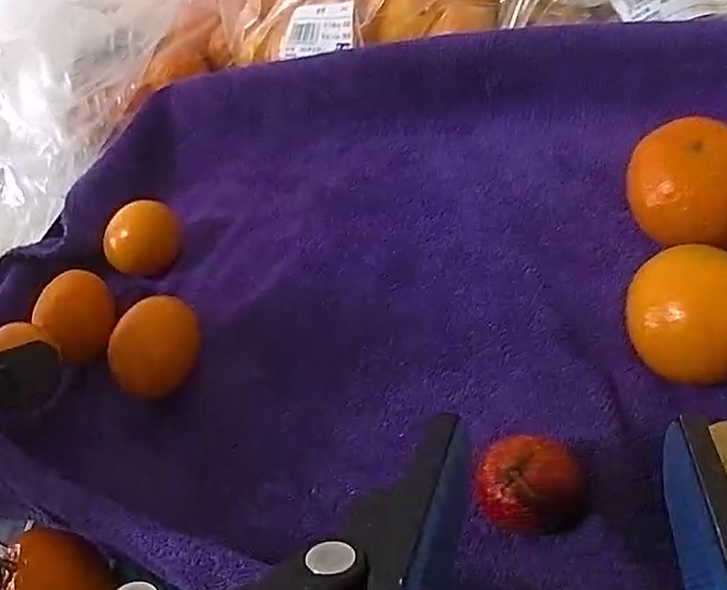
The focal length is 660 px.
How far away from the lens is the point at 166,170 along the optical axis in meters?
0.326

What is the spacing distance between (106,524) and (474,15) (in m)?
0.259

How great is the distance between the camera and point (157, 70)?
0.376 meters

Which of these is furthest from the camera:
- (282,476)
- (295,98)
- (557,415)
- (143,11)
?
(143,11)

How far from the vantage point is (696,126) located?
16.2 centimetres

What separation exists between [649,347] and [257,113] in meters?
0.222

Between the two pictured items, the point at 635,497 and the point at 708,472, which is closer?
the point at 708,472

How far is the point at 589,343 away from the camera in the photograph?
0.553ft

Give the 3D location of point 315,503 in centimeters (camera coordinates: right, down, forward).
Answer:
(-1.5, 5.6, 17.5)

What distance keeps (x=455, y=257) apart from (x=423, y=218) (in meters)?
0.026

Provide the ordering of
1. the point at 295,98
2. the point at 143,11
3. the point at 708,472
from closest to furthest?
the point at 708,472 < the point at 295,98 < the point at 143,11

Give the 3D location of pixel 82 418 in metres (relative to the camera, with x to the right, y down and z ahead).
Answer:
(-0.113, 0.047, 0.240)

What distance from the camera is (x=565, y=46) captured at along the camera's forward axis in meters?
0.220

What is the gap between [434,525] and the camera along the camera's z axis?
0.088 metres

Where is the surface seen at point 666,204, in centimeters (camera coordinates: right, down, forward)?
(8.0, -2.4, 16.2)

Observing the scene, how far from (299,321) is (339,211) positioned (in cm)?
5.2

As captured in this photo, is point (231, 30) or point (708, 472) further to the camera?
point (231, 30)

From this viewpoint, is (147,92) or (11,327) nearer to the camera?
(11,327)

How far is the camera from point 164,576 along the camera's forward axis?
0.480ft

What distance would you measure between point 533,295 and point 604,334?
0.087ft

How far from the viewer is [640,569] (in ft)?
0.410

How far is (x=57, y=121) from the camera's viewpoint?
0.364 meters

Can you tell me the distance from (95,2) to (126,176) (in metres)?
0.187
